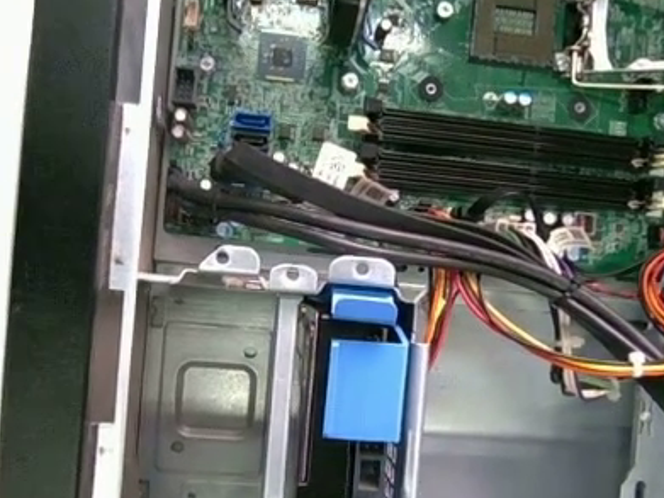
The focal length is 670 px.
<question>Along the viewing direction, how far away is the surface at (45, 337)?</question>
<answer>Its depth is about 15.3 cm.</answer>
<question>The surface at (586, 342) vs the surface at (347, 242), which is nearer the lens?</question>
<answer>Should be the surface at (347, 242).</answer>
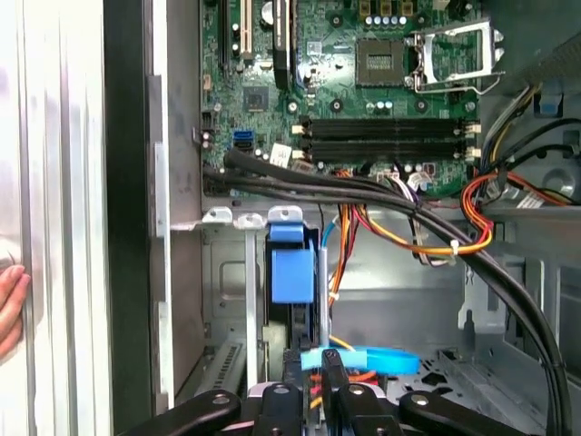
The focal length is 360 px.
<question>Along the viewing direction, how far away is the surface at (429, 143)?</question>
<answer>Its depth is about 31.1 cm.</answer>
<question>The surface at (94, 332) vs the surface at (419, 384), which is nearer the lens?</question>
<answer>Should be the surface at (419, 384).</answer>
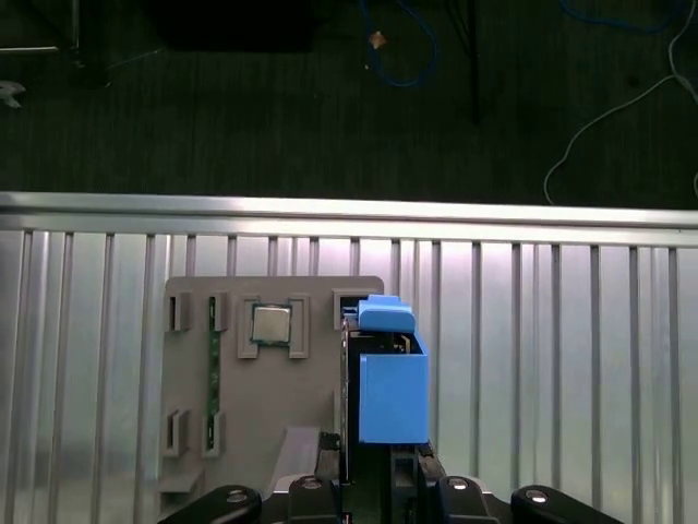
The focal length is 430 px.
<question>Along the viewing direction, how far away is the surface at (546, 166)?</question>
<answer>Its depth is about 127.0 cm.</answer>
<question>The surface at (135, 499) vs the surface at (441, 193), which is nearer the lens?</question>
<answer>Should be the surface at (135, 499).</answer>
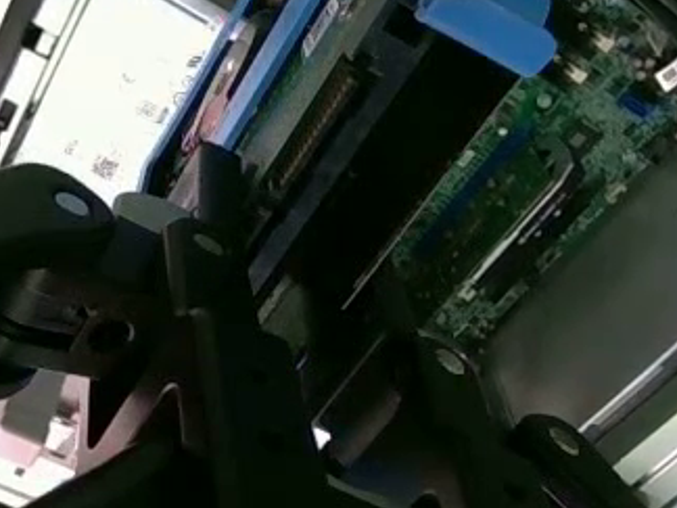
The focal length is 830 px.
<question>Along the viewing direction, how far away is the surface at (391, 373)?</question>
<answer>Its depth is about 12.3 cm.</answer>
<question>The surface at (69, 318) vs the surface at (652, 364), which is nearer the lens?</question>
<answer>Should be the surface at (69, 318).</answer>
